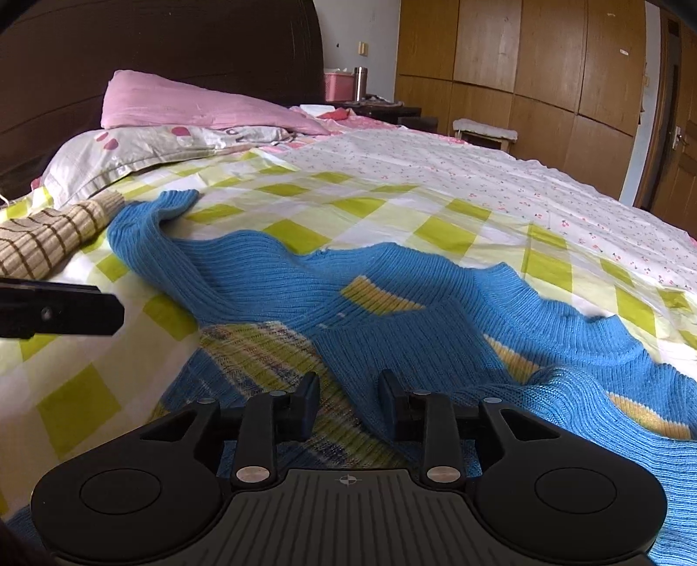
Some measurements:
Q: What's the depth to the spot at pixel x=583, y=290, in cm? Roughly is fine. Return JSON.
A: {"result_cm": 26}
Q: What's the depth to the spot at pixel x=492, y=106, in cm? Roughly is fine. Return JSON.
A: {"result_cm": 169}
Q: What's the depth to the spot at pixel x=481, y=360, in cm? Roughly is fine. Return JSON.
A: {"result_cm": 17}
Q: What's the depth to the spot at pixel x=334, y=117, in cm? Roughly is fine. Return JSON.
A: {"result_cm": 116}
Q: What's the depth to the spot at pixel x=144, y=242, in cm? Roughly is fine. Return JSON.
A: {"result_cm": 22}
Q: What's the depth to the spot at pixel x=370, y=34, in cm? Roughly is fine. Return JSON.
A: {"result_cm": 154}
